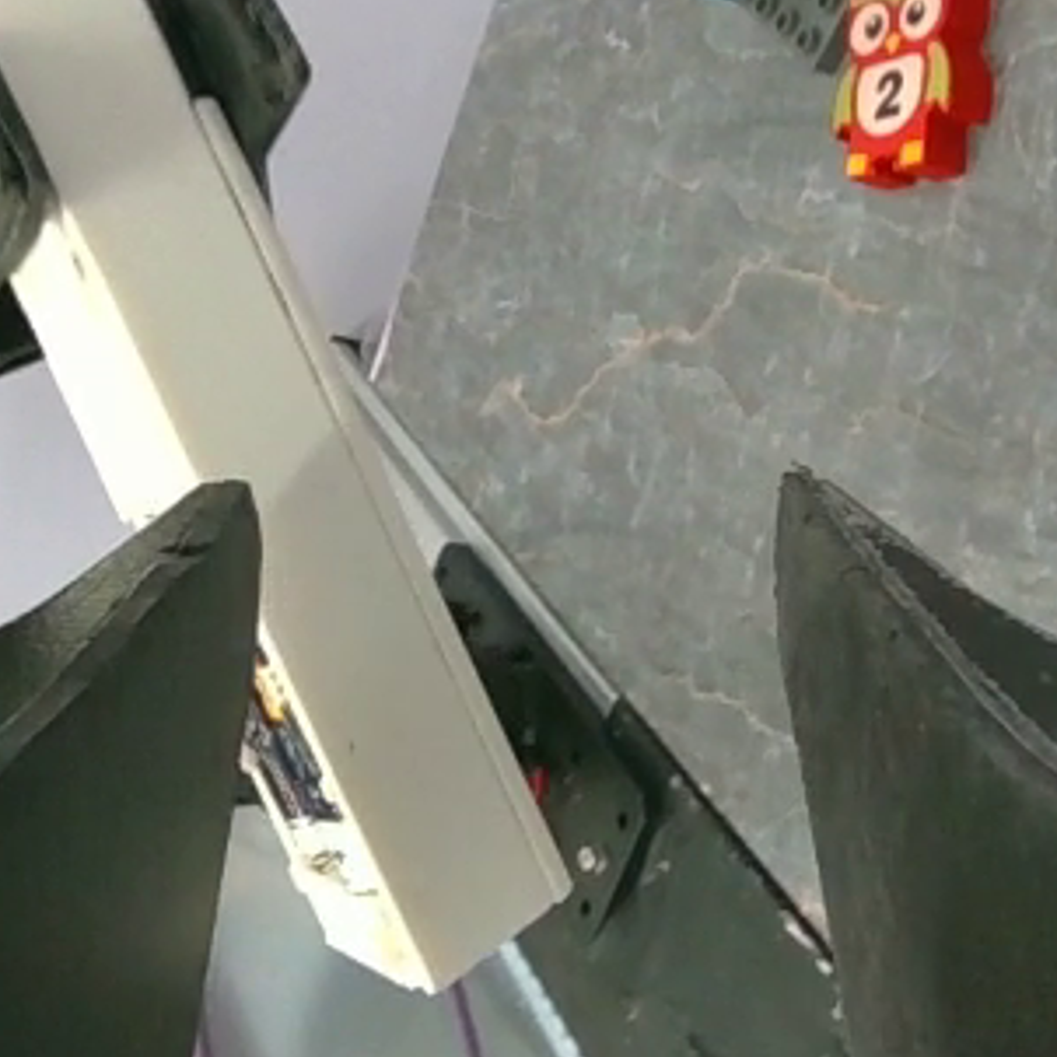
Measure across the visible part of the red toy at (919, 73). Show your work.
Physical size ≈ 4.9 cm
Edges: (845, 73), (988, 73)
Apparent size = 988 − 845 = 143 px
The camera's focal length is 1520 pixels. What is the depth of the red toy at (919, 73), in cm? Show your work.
Distance = focal length × physical size / apparent size = 1520 × 4.9 / 143 = 52.1 cm
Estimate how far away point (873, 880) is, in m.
0.105
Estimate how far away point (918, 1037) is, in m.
0.093
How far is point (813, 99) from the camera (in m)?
0.552
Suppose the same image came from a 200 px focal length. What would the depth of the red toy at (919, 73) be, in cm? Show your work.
Distance = focal length × physical size / apparent size = 200 × 4.9 / 143 = 6.9 cm
